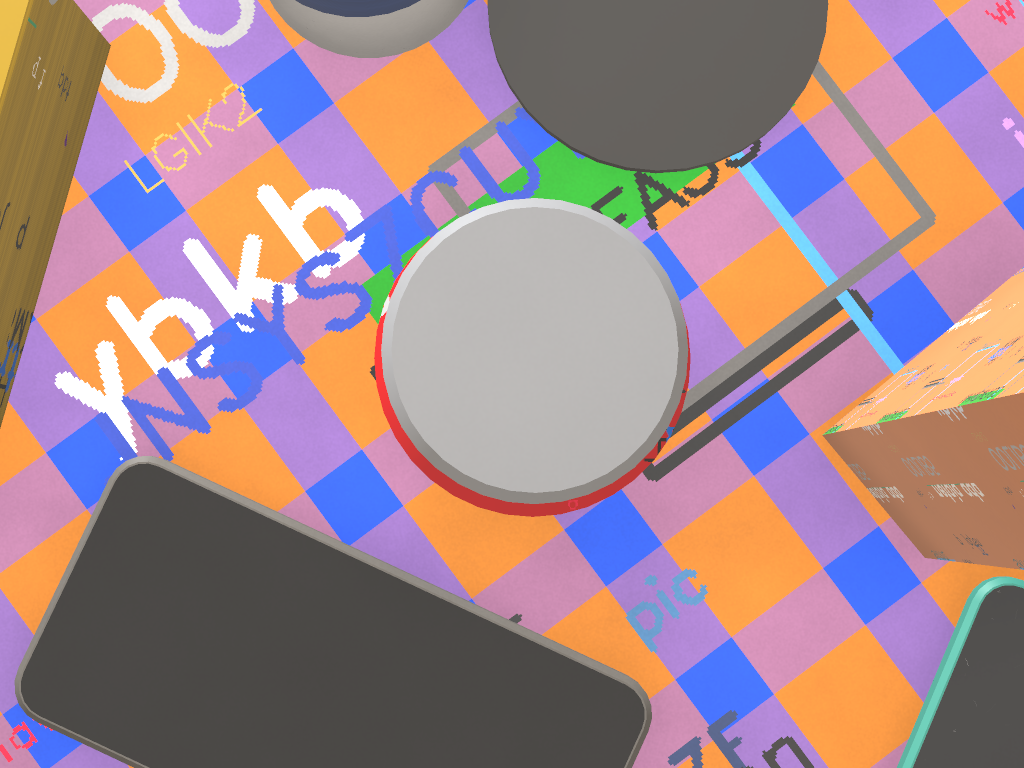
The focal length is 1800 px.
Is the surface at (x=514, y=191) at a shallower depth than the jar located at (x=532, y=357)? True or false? false
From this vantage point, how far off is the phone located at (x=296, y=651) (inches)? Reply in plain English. The camera sees the phone located at (x=296, y=651) at a depth of 17.8 inches.
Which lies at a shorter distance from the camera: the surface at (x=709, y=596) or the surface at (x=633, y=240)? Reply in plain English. Looking at the surface at (x=709, y=596) and the surface at (x=633, y=240), the camera sits closer to the surface at (x=633, y=240).
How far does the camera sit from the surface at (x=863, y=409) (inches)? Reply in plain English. From the lens, the surface at (x=863, y=409) is about 17.6 inches away.
